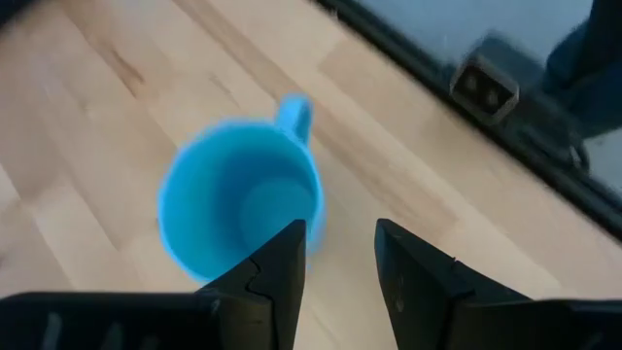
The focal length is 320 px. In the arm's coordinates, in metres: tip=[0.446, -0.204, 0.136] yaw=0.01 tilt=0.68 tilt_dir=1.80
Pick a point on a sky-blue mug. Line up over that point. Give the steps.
Sky-blue mug: at (238, 208)
Spot straight below the gripper: (359, 257)
Gap right in the picture ~ -0.094 m
Gap up in the picture ~ 0.038 m
Picture right, in the arm's axes = (cos(yaw), sin(yaw)) = (cos(0.01), sin(0.01)) = (1.000, 0.010)
Picture up, in the arm's axes = (-sin(yaw), cos(yaw)) = (-0.010, 1.000)
Move = gap right * picture right + gap up * picture up = -0.094 * (1.000, 0.010) + 0.038 * (-0.010, 1.000) = (-0.094, 0.037) m
Goal = tip + move = (0.446, -0.204) + (-0.094, 0.037) = (0.352, -0.167) m
Distance to move = sqrt((-0.094)**2 + 0.037**2) = 0.101 m
Already lined up (within 0.02 m)? 0.101 >= 0.02, so no
